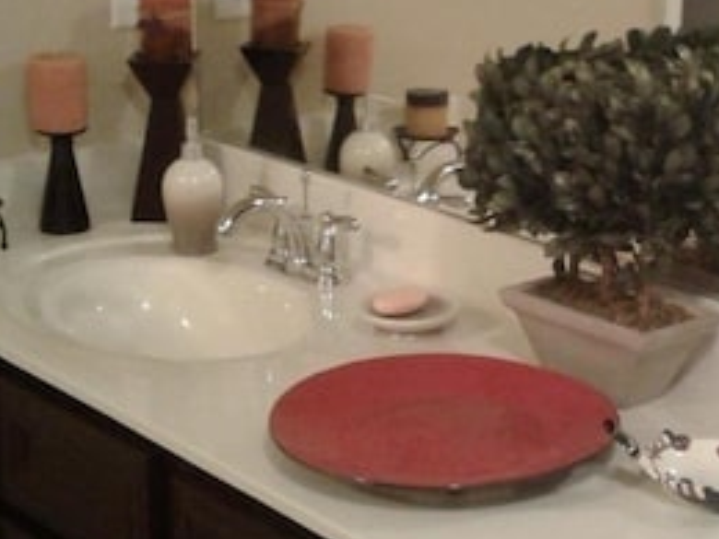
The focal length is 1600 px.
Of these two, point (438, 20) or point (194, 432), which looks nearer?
point (194, 432)

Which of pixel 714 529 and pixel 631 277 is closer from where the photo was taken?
pixel 714 529

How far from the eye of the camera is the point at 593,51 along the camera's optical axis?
176cm

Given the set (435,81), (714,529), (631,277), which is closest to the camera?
(714,529)

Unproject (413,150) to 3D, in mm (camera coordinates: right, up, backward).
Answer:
(77, 170, -2288)

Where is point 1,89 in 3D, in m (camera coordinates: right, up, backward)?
(-0.53, 0.27, -2.44)

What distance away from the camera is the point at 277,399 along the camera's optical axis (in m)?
1.81

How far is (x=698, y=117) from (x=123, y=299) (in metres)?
1.03

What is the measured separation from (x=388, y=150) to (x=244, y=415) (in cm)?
66

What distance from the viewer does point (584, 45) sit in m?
1.82

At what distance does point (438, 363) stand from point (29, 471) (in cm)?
56

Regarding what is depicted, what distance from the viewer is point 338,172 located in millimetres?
2407

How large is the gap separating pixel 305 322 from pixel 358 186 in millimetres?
274

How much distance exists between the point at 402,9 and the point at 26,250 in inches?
25.7

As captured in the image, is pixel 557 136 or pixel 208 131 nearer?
pixel 557 136

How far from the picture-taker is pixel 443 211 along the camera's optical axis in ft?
7.21

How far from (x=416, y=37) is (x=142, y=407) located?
77 centimetres

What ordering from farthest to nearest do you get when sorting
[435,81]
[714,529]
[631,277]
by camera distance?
[435,81] > [631,277] > [714,529]

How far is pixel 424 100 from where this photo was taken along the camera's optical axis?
226 centimetres

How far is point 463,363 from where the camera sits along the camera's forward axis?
72.8 inches

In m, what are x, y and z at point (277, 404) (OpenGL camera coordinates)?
(-0.09, -0.14, -1.74)

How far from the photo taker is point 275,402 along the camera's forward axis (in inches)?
71.3

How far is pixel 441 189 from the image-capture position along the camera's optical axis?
222 centimetres
